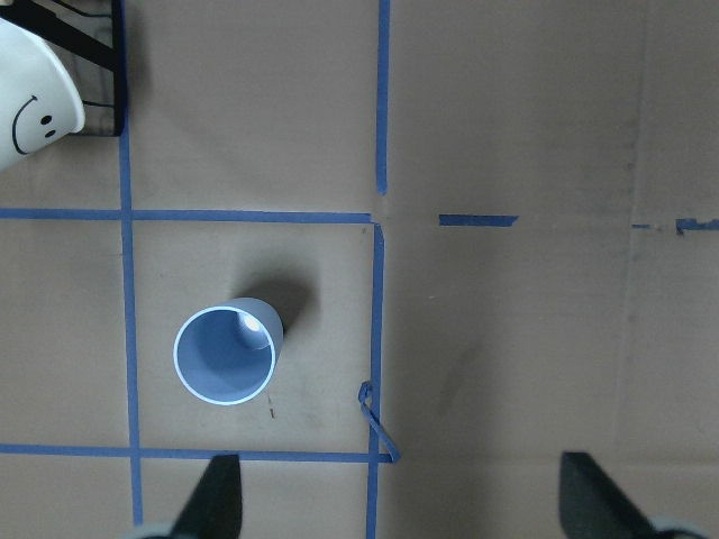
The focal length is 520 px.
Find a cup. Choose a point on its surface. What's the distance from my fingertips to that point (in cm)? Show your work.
Where the fingertips would meet: pixel (402, 458), depth ≈ 16.0 cm
Cup: pixel (228, 345), depth ≈ 49.8 cm
Forward = object depth - fingertip depth = 49.8 - 16.0 = 33.8 cm
Right of the fingertips ≈ -14.2 cm
Down from the fingertips ≈ 1.5 cm
Distance = √(forward² + right² + down²) = √(33.8² + (-14.2)² + 1.5²) = 36.7 cm
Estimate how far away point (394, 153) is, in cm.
48.4
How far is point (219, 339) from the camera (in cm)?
48.7
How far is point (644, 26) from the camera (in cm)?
46.6
